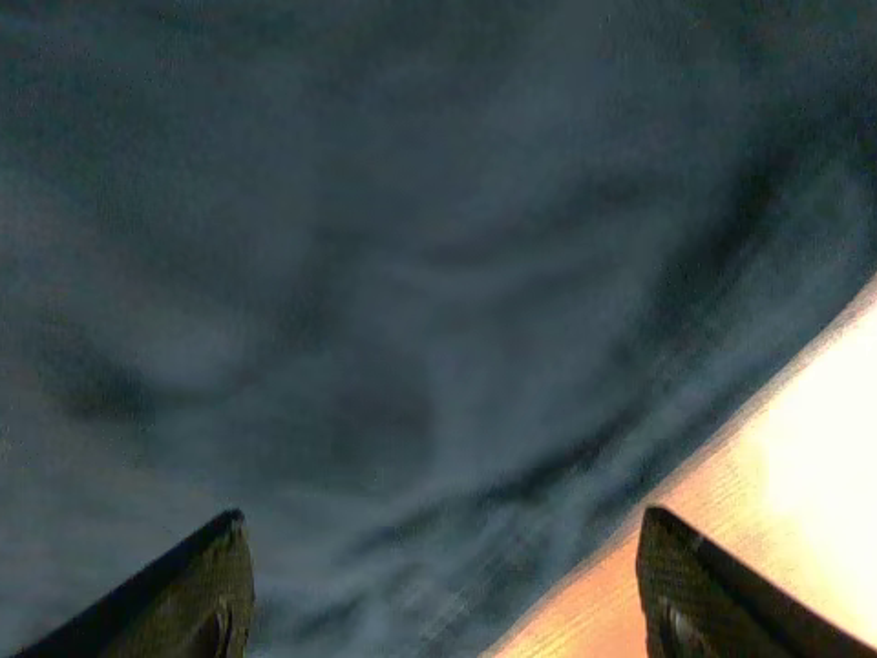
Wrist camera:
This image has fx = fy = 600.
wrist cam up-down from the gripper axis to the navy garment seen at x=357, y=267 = 2.7 centimetres up
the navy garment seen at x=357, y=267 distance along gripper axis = 5.2 centimetres
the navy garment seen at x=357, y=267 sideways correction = 1.9 centimetres to the left
